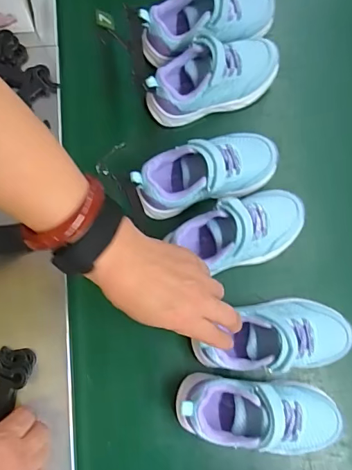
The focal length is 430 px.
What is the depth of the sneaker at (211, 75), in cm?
51.0
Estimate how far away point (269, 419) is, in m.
0.401
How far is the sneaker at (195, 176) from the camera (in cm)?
48.4
